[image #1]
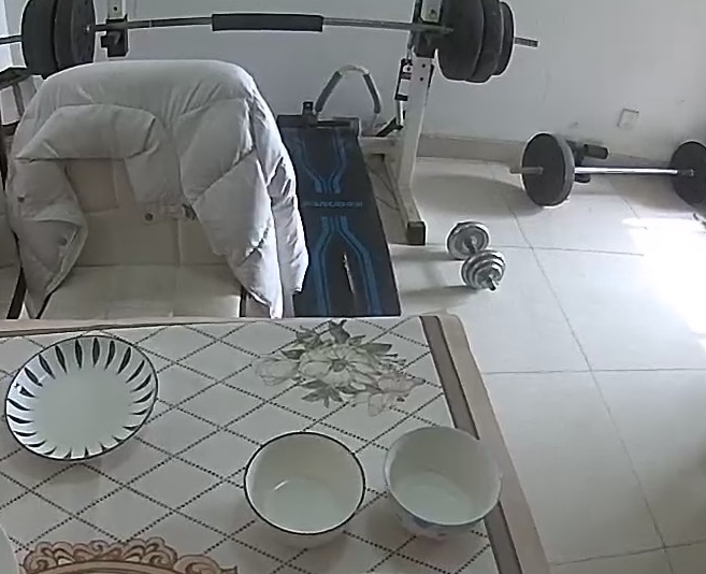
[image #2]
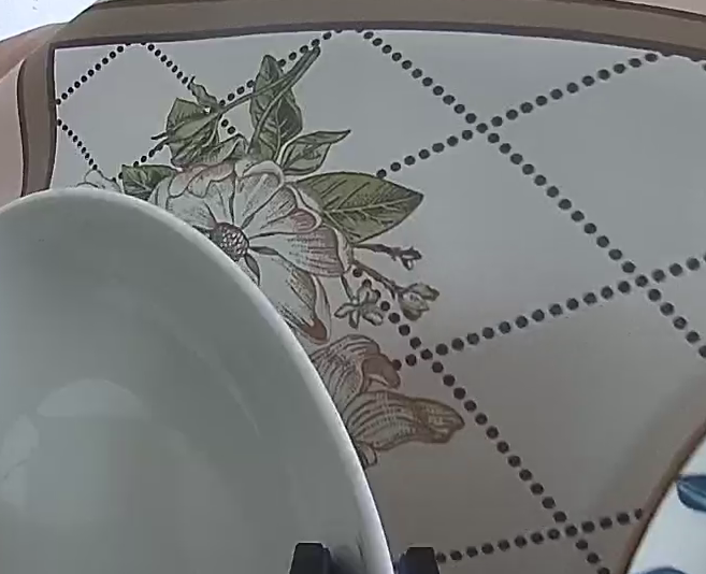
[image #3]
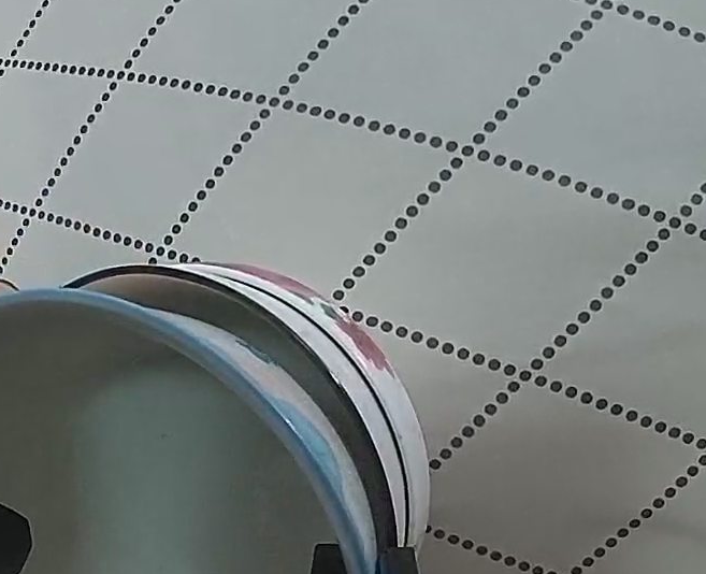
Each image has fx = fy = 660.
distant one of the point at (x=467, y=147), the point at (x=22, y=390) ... point at (x=467, y=147)
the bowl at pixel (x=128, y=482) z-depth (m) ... 0.161
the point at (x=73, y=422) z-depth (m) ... 0.156
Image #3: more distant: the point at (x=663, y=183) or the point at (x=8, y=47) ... point at (x=8, y=47)
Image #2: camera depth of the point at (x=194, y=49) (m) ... 0.248
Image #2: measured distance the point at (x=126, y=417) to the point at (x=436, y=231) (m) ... 0.098
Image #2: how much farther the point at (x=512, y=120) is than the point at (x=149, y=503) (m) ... 0.028
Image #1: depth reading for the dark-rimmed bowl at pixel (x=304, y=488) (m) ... 0.664
